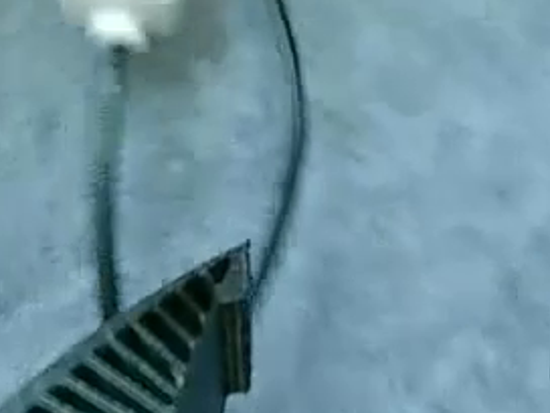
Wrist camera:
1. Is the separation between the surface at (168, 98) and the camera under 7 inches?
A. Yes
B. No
B
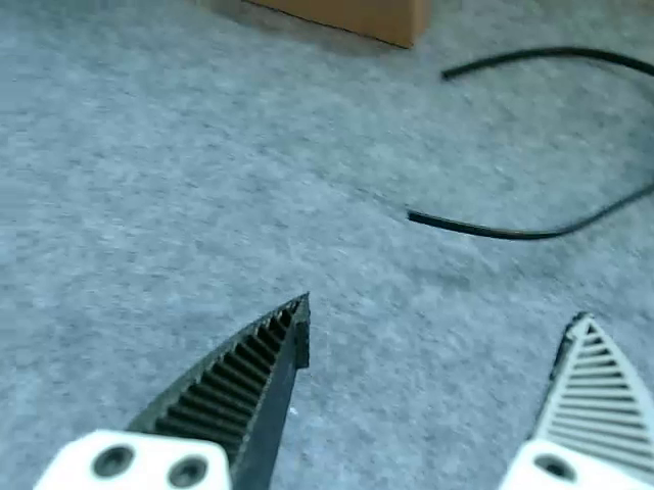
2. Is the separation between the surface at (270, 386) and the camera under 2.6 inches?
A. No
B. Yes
A
